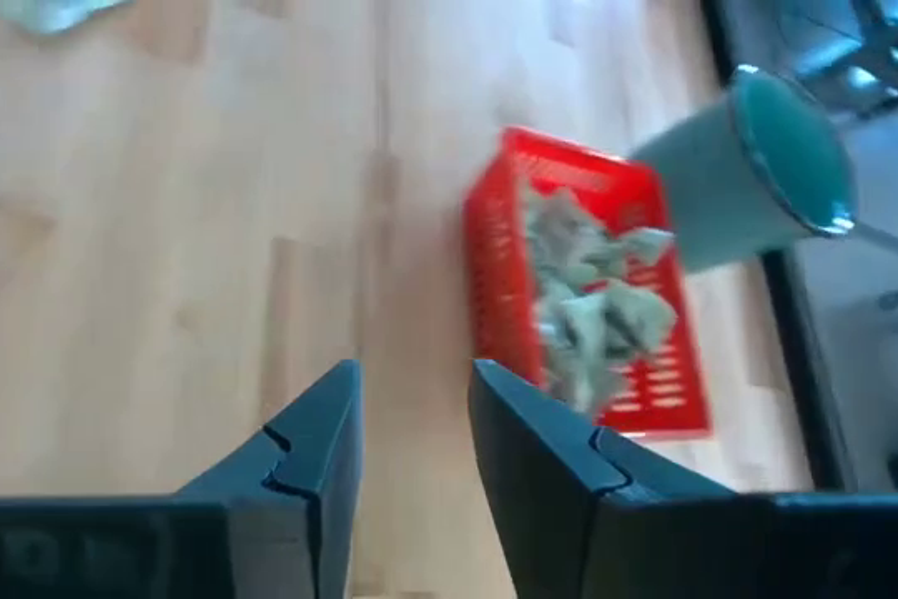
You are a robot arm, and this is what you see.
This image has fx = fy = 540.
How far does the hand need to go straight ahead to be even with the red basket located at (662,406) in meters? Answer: 0.151 m.
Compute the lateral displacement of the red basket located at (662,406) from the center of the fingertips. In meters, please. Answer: 0.140 m right.
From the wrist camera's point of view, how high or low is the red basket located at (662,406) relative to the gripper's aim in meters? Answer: 0.099 m down.
